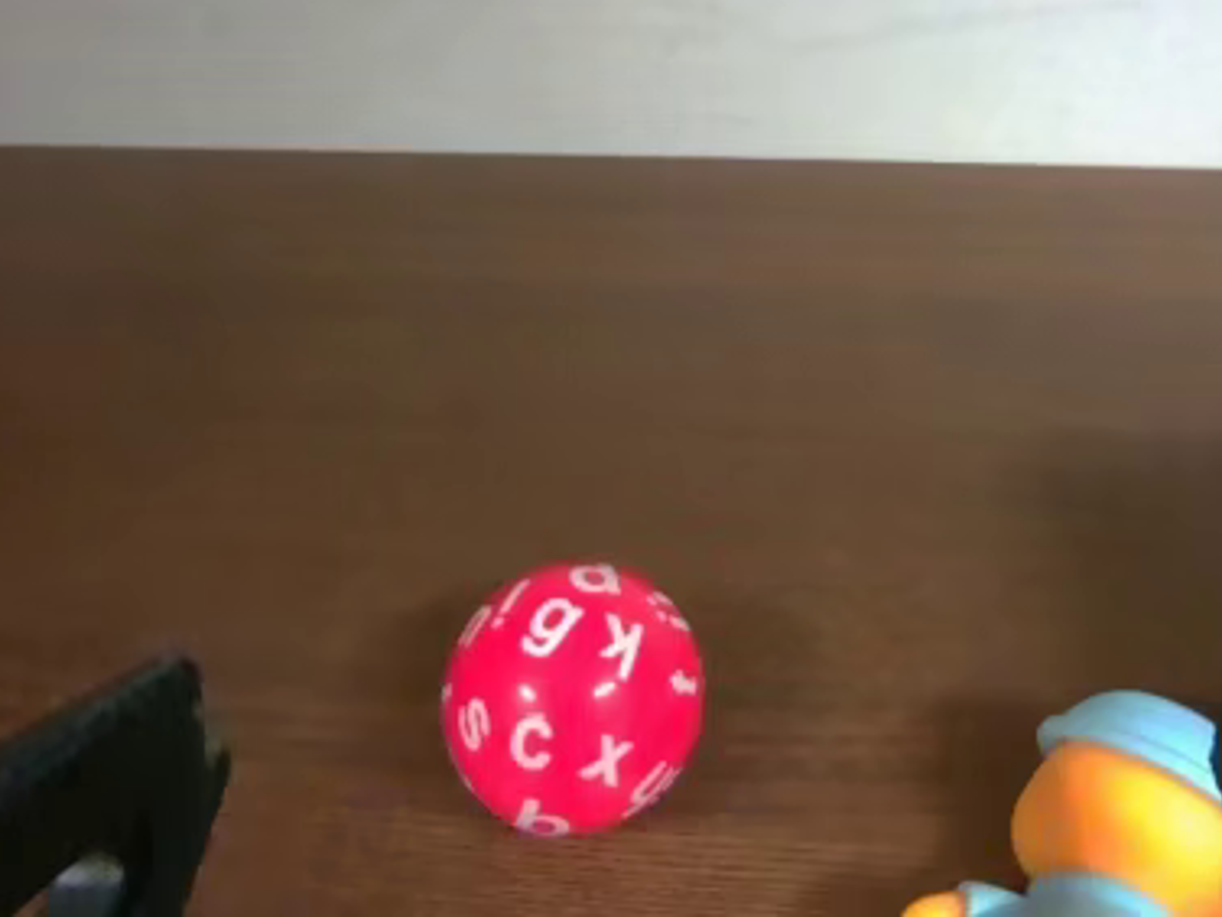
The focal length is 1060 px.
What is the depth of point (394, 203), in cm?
57.8
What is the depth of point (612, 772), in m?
0.238
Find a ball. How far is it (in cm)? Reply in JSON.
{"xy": [576, 668], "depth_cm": 23.9}
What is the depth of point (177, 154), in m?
0.645
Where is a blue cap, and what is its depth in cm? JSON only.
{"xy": [1126, 720], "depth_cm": 23.6}
